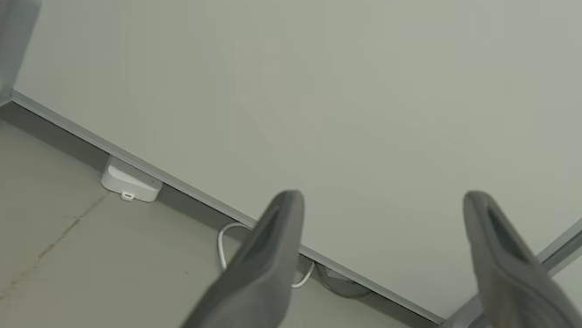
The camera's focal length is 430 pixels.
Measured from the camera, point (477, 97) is twenty-six inches away.
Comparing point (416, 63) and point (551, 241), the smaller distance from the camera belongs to point (416, 63).
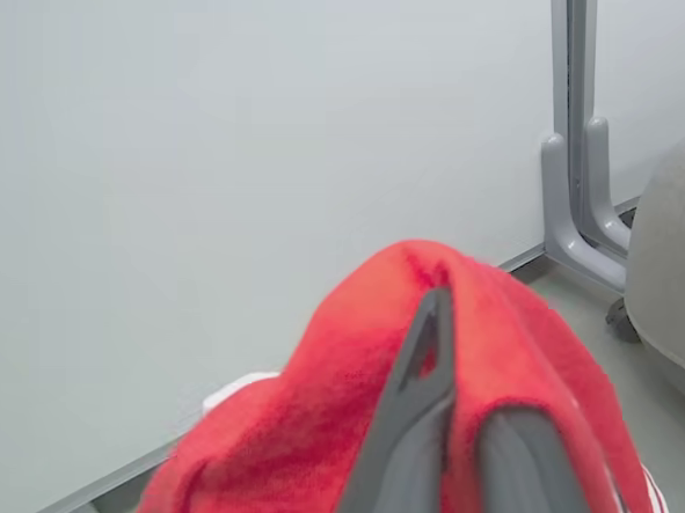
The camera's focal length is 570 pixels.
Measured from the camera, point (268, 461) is four inches away.
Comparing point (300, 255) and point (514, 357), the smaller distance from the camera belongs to point (514, 357).
